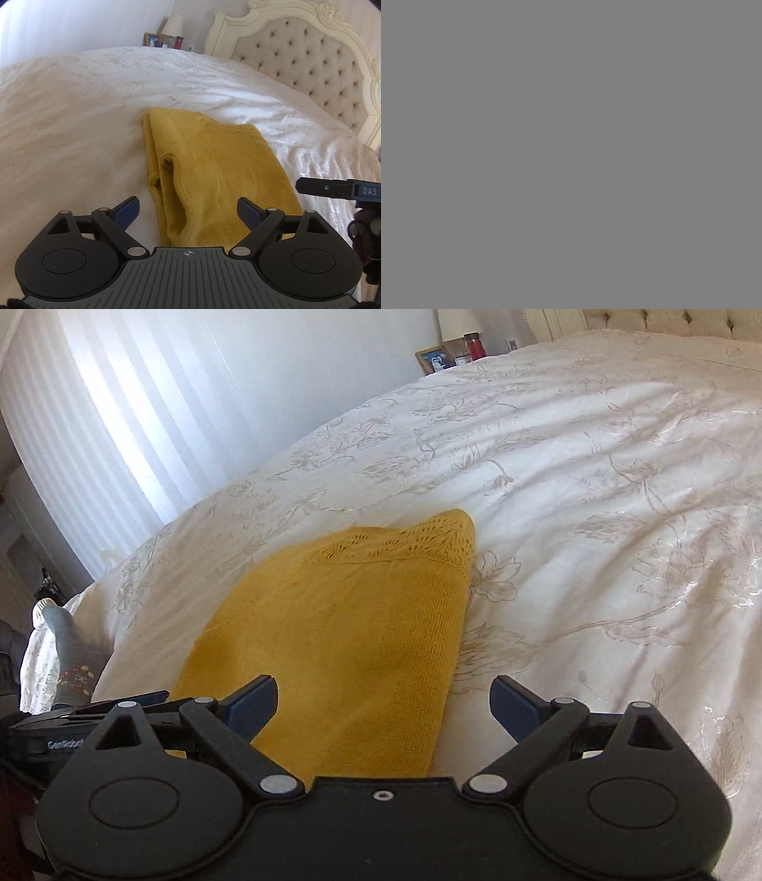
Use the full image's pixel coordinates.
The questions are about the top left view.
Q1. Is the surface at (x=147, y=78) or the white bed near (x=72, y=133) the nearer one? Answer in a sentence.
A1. Of the surface at (x=147, y=78) and the white bed near (x=72, y=133), the lower depth value goes to the white bed near (x=72, y=133).

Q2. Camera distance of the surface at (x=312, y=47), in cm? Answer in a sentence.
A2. The camera sees the surface at (x=312, y=47) at a depth of 89.4 centimeters.

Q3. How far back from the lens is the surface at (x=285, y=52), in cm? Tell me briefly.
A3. The surface at (x=285, y=52) sits 103.8 centimeters from the camera.

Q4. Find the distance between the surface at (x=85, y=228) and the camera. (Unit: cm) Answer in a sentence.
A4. From the lens, the surface at (x=85, y=228) is about 8.1 centimeters away.

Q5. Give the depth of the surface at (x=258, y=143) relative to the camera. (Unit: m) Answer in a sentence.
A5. Along the camera's viewing axis, the surface at (x=258, y=143) is 0.284 meters out.

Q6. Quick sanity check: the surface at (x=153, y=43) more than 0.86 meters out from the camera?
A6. yes

